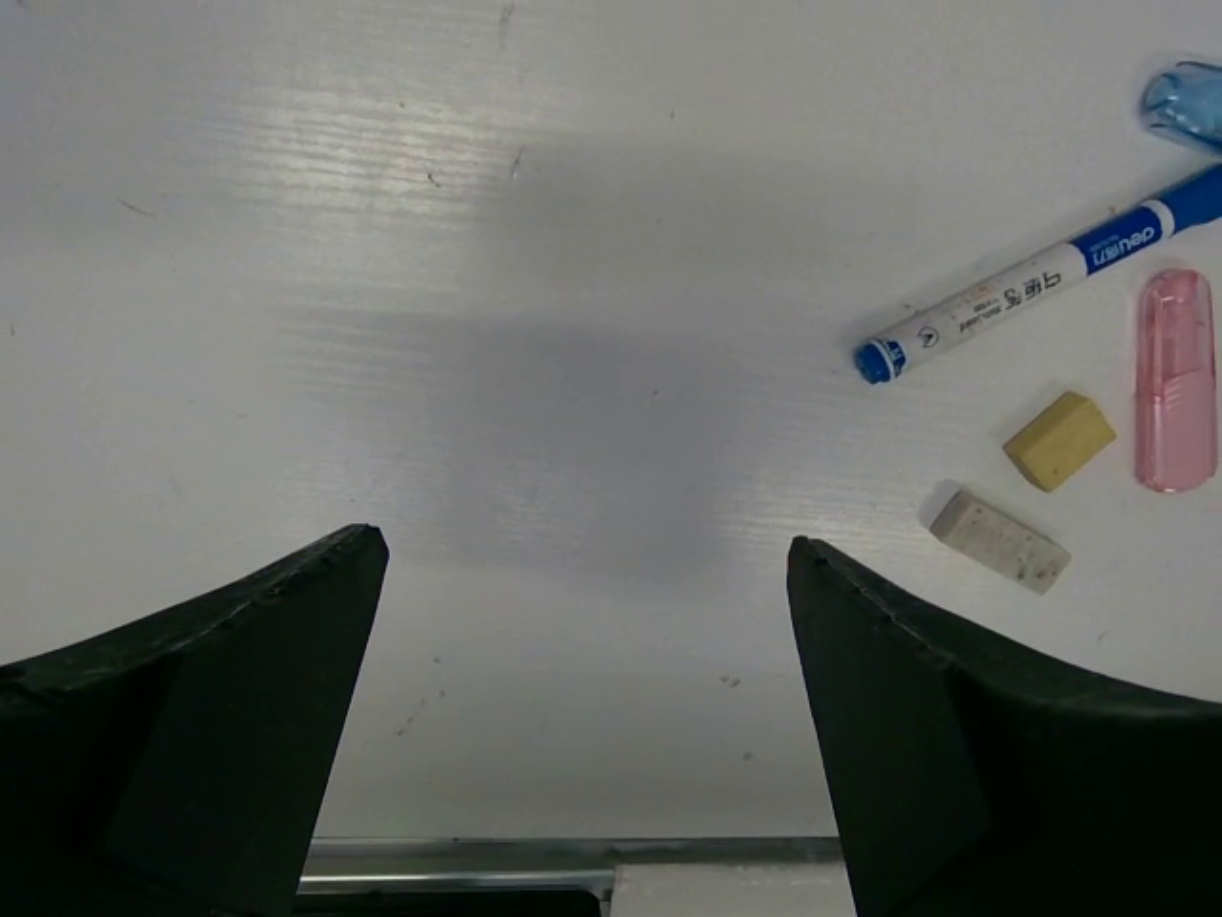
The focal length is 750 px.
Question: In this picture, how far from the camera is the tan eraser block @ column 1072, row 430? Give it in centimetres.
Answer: Roughly 27.3 centimetres.

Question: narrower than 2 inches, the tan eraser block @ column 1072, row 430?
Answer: yes

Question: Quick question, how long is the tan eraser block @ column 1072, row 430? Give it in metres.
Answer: Best guess, 0.035 metres.

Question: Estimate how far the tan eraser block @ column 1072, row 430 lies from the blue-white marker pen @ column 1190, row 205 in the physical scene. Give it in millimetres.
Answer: Roughly 82 millimetres.

